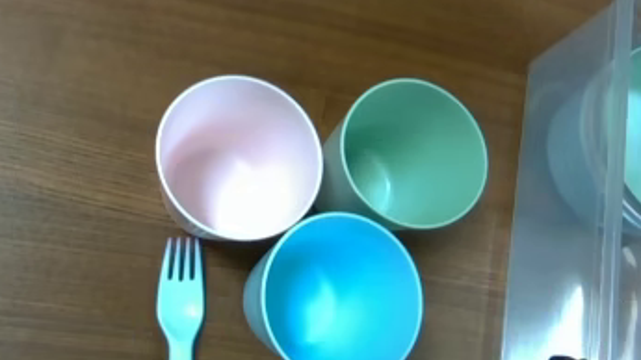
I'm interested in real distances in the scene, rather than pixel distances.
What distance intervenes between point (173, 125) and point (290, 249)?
8.4cm

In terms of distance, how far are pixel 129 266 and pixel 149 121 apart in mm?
84

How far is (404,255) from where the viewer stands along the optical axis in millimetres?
283

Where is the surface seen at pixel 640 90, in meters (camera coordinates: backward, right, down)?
(-0.419, 0.208, -0.059)

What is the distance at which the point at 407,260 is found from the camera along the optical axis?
0.284m

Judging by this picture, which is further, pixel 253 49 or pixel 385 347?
pixel 253 49

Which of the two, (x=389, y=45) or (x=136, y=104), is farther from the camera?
(x=389, y=45)

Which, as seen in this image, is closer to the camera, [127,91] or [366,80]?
[127,91]

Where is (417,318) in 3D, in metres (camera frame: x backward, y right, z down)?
(-0.278, 0.042, 0.062)

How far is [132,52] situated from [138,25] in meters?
0.019

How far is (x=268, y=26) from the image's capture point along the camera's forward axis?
38.2cm

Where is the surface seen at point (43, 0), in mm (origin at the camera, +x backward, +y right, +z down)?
(-337, -163, -106)

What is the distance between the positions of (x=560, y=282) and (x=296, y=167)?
164 millimetres

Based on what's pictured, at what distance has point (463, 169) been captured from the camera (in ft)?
1.044

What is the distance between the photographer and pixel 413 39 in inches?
16.36

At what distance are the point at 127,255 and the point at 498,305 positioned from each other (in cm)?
23.1

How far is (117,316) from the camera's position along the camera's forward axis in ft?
1.031

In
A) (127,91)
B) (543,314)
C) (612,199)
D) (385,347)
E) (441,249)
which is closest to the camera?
(385,347)

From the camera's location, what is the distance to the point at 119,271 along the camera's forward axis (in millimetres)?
319

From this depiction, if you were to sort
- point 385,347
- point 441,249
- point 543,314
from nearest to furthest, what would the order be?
point 385,347
point 543,314
point 441,249

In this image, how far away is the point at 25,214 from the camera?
1.013 ft

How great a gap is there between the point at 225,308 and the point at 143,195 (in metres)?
0.078

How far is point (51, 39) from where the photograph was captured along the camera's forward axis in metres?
0.334
